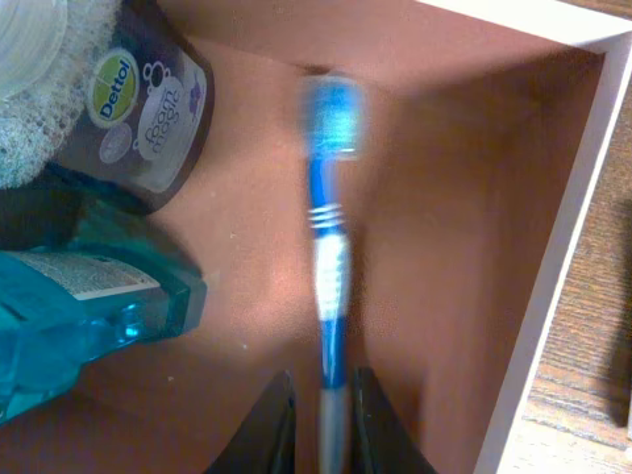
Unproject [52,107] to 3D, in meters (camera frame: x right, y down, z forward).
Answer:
(-0.070, -0.034, 0.111)

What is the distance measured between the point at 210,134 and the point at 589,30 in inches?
6.29

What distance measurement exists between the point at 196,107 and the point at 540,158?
13.9 cm

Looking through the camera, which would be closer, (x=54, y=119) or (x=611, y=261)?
(x=54, y=119)

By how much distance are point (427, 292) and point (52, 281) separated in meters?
0.153

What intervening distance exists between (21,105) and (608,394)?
251 millimetres

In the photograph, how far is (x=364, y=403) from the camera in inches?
2.99

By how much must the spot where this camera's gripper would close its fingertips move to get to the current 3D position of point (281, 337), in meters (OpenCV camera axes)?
(-0.016, 0.014, 0.112)

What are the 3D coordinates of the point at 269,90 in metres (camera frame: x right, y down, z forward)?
(-0.023, -0.073, 0.211)

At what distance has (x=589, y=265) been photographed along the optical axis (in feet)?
0.654

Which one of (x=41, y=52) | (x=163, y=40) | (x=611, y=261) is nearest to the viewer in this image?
(x=41, y=52)

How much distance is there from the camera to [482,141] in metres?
0.202

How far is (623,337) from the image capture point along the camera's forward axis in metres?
0.197

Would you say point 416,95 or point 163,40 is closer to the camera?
point 163,40

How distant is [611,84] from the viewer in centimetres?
11.4

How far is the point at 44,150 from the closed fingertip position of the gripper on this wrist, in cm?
9.6

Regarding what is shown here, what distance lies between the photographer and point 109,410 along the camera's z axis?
0.209 metres

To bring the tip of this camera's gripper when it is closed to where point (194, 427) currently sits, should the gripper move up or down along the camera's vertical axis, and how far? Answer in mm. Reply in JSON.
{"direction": "down", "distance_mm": 58}

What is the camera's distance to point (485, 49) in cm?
14.6

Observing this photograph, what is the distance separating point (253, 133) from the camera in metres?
0.211

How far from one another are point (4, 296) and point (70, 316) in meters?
0.015

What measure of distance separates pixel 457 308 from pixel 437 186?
0.192 feet

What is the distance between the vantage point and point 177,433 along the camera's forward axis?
208mm

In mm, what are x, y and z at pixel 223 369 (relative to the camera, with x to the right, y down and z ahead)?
(-45, 65, 208)

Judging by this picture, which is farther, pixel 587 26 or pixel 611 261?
pixel 611 261

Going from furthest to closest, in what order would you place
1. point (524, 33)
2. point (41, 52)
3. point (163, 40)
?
1. point (163, 40)
2. point (524, 33)
3. point (41, 52)

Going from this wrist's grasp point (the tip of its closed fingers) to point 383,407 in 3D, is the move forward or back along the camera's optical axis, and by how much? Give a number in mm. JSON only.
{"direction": "back", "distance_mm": 21}
